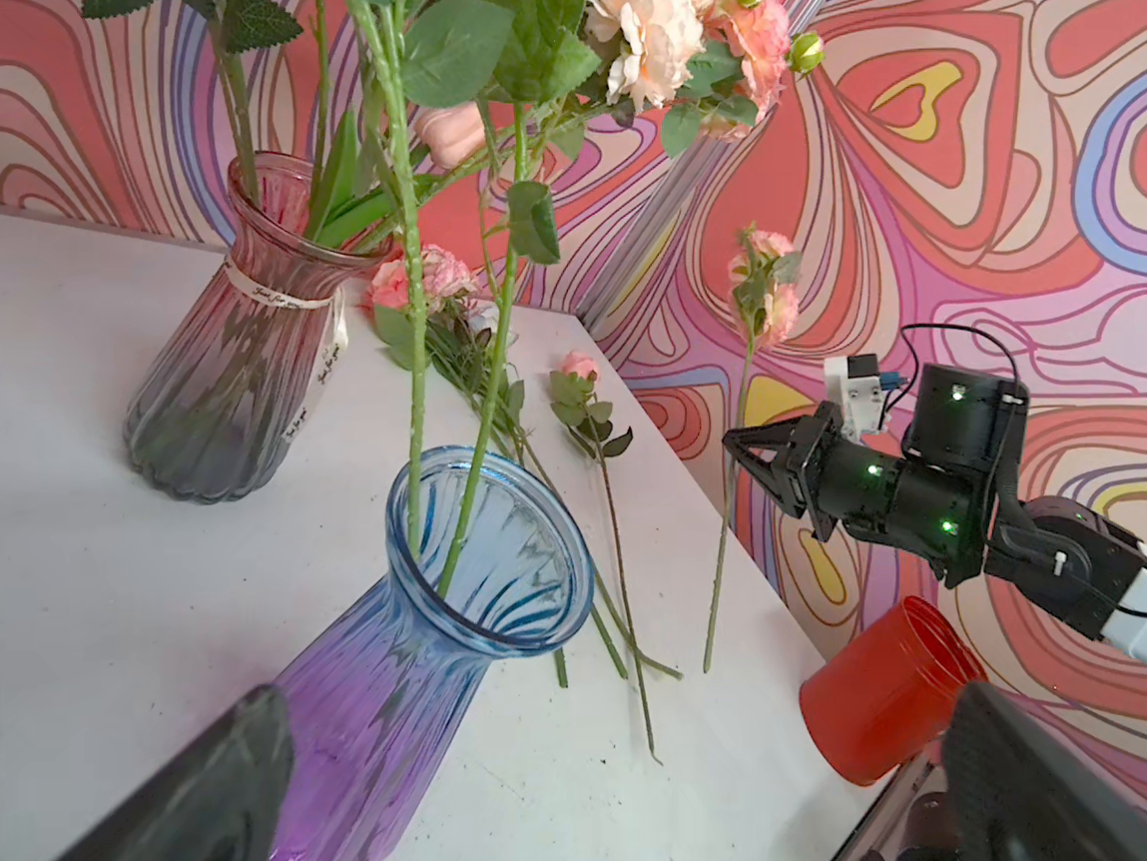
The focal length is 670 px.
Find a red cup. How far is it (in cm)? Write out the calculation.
Position in the image: (881, 694)
Opposite edges: (819, 749), (958, 637)
Apparent span = √((958 − 819)² + (749 − 637)²) = 179 px
Actual span ≈ 18.1 cm
Distance = focal length × actual span / apparent span = 670 × 18.1 / 179 = 67.7 cm
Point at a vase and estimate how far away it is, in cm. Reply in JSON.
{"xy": [382, 682], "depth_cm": 29.3}
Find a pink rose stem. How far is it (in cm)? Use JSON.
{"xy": [715, 611], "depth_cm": 71.2}
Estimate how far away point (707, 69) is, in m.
0.466
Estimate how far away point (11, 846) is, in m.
0.296
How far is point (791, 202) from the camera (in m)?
0.935
